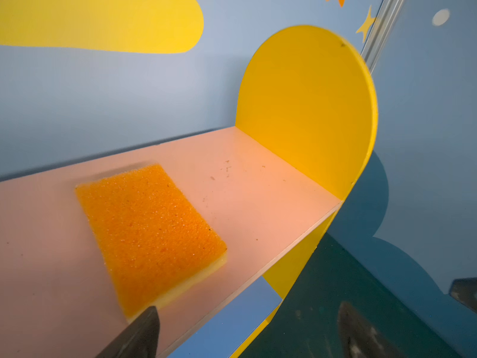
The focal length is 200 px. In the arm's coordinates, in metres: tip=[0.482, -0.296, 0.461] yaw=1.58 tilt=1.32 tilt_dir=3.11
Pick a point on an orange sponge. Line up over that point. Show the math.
Orange sponge: pixel (161, 248)
Where the gripper would land: (234, 345)
Offset right in the image ≈ -0.057 m
Offset up in the image ≈ 0.049 m
Image right, in the arm's axes = (cos(yaw), sin(yaw)) = (cos(1.58), sin(1.58)) = (-0.009, 1.000)
Image up, in the arm's axes = (-sin(yaw), cos(yaw)) = (-1.000, -0.009)
Move = offset right × image right + offset up × image up = -0.057 × (-0.009, 1.000) + 0.049 × (-1.000, -0.009) = (-0.048, -0.057) m
Target = tip + move = (0.482, -0.296) + (-0.048, -0.057) = (0.434, -0.353) m
Length of the move = √((-0.048)² + (-0.057)²) = 0.075 m
Lined up before moving (within 0.02 m)? 0.075 ≥ 0.02, so no
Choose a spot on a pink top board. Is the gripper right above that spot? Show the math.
Pink top board: pixel (42, 307)
Where the gripper would land: (234, 345)
Offset right in the image ≈ -0.118 m
Offset up in the image ≈ 0.015 m
Image right, in the arm's axes = (cos(yaw), sin(yaw)) = (cos(1.58), sin(1.58)) = (-0.009, 1.000)
Image up, in the arm's axes = (-sin(yaw), cos(yaw)) = (-1.000, -0.009)
Move = offset right × image right + offset up × image up = -0.118 × (-0.009, 1.000) + 0.015 × (-1.000, -0.009) = (-0.014, -0.118) m
Target = tip + move = (0.482, -0.296) + (-0.014, -0.118) = (0.468, -0.414) m
Length of the move = √((-0.014)² + (-0.118)²) = 0.119 m
Lined up (within 0.02 m)? 0.119 ≥ 0.02, so no
